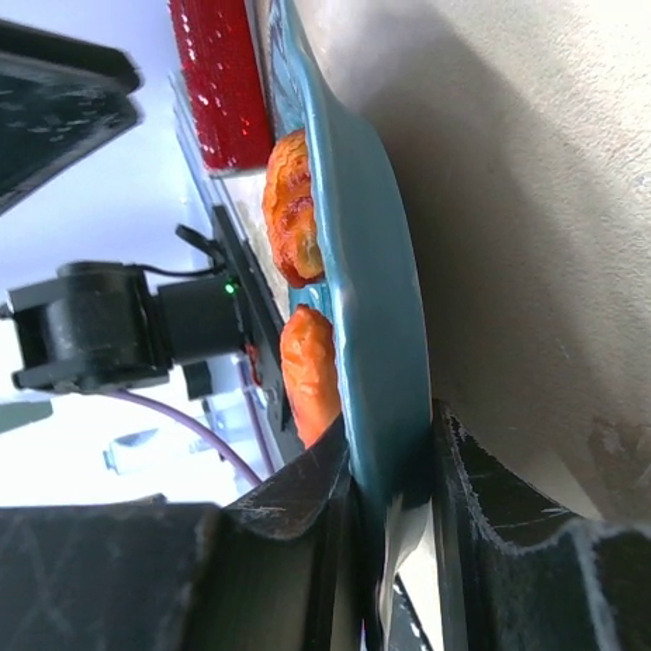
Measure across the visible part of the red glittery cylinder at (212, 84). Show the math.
Real span ≈ 3.8 cm
Edge pixels: (187, 89), (259, 75)
Span in pixels = √((259 − 187)² + (89 − 75)²) = 73 px
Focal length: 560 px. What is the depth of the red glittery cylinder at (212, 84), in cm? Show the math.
Depth = focal length × real span / span in pixels = 560 × 3.8 / 73 = 29.2 cm
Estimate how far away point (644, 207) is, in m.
0.10
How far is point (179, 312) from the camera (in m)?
0.40
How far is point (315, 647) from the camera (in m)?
0.06
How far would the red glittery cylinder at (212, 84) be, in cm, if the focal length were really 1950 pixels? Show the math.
Depth = focal length × real span / span in pixels = 1950 × 3.8 / 73 = 101.5 cm
